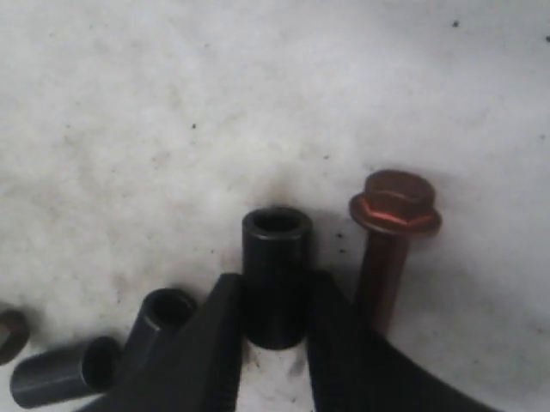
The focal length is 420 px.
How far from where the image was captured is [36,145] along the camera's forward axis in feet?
0.416

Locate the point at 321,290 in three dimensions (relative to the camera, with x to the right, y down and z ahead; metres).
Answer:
(0.011, 0.026, 0.104)

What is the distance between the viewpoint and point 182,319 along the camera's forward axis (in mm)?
123

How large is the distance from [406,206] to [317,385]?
4.8cm

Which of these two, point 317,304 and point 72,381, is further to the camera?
point 72,381

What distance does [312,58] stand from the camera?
0.101 meters

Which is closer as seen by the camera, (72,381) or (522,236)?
(522,236)

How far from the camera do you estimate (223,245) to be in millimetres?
123

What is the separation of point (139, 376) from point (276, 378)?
2.98 inches

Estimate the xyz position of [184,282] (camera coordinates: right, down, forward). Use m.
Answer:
(-0.028, 0.030, 0.131)

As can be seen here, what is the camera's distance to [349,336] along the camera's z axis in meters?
0.084

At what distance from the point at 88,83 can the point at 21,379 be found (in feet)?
0.337

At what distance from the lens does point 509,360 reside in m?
0.114

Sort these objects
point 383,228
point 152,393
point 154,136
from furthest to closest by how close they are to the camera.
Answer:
point 154,136, point 383,228, point 152,393

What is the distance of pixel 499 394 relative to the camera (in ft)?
0.388

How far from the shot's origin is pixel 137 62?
111mm

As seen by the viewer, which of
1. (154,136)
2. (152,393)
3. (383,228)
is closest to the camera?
(152,393)

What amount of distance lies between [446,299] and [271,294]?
0.155 ft

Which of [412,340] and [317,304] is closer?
[317,304]

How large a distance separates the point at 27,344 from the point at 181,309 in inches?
2.89

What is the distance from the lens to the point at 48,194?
0.132 meters

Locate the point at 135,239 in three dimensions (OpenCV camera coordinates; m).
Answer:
(-0.043, 0.016, 0.130)

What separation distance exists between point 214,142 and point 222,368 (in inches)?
2.27
